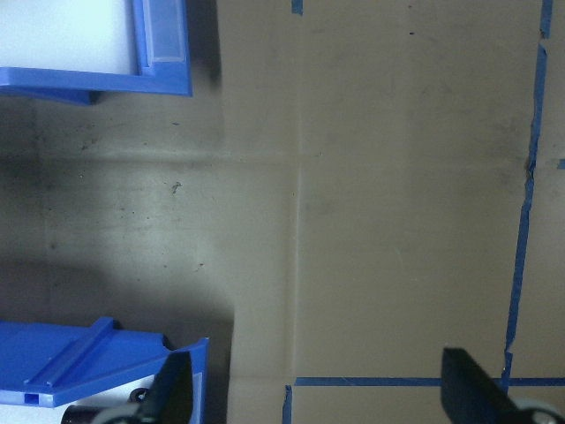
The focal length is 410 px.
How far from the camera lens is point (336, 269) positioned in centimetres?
42.0

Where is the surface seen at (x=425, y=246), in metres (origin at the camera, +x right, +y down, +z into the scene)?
(0.142, 0.036, 0.418)

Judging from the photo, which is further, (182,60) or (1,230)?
(1,230)

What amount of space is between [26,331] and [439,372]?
42.9cm

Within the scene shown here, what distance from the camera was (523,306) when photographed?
43.2 centimetres

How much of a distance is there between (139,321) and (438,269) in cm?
31.5

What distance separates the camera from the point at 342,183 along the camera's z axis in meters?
0.41

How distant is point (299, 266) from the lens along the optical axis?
419 mm

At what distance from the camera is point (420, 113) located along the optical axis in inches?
15.56

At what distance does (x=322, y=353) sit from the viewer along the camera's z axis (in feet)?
1.43

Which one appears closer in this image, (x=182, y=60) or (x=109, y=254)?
(x=182, y=60)

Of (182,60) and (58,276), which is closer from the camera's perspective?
(182,60)

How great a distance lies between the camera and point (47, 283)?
16.36 inches

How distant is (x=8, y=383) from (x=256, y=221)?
24.1cm

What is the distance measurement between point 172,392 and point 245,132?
302 millimetres

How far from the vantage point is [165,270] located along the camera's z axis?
41.6 cm

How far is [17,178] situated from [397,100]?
1.240ft

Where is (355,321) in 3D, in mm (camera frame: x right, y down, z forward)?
(73, 117, 430)

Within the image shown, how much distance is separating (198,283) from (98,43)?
0.795 ft

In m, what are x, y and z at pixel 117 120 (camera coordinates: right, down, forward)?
(-0.161, -0.087, 0.391)

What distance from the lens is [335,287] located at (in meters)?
0.42
